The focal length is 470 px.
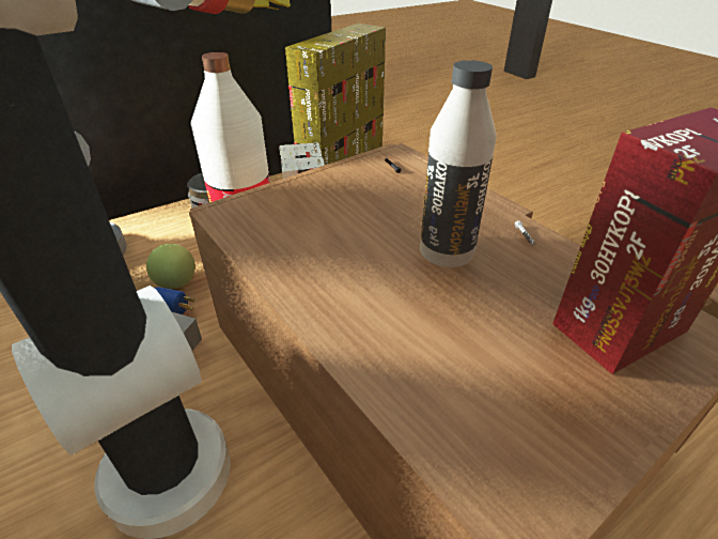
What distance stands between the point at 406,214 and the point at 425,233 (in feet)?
0.276

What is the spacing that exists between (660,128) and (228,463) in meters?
0.469

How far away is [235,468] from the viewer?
493mm

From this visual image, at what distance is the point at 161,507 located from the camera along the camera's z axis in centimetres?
42.9

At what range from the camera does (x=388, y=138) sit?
8.587 ft

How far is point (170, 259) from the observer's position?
671 mm

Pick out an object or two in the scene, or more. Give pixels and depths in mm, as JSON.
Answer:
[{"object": "box", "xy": [339, 90], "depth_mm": 730}, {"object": "bottle", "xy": [458, 168], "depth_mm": 389}, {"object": "ball", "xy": [170, 266], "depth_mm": 670}]

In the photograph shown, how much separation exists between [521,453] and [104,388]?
0.287 metres

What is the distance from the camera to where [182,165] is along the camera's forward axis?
99.0 cm

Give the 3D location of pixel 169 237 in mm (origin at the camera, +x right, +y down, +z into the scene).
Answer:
(-324, -54, 815)

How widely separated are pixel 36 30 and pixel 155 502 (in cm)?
38.5

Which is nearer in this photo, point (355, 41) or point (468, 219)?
point (468, 219)

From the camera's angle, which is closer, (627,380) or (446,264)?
(627,380)

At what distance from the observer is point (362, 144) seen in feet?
2.771

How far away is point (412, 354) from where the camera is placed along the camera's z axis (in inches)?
14.55

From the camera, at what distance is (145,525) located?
1.380ft

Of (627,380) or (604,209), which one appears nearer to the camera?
(604,209)

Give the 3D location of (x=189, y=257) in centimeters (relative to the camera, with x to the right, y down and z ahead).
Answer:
(-24.6, -1.8, 69.4)
